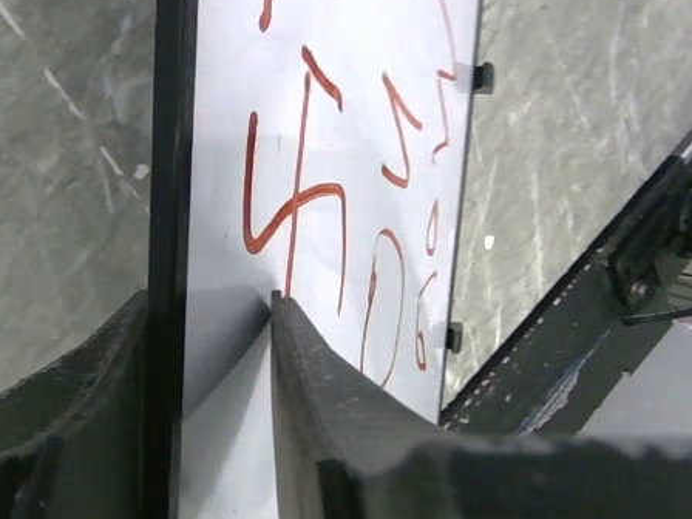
Distance from point (263,45) to point (436,54)? Use centimetres.
Answer: Around 12.7 centimeters
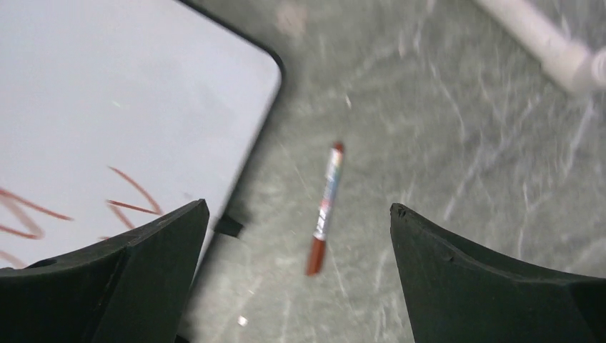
Distance from point (103,287) to point (174,133)? Use centimetres.
Answer: Around 21.3 centimeters
